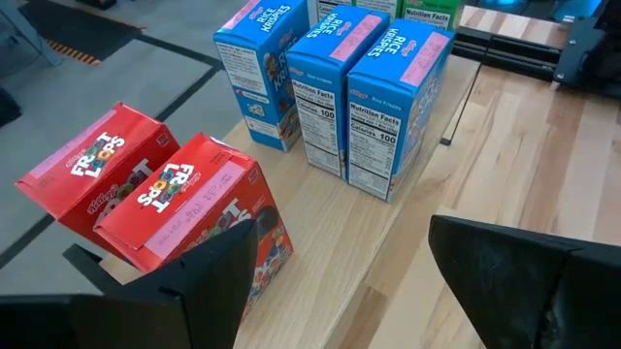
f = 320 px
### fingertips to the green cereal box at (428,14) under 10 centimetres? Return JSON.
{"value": false}

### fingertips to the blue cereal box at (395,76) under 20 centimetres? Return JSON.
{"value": true}

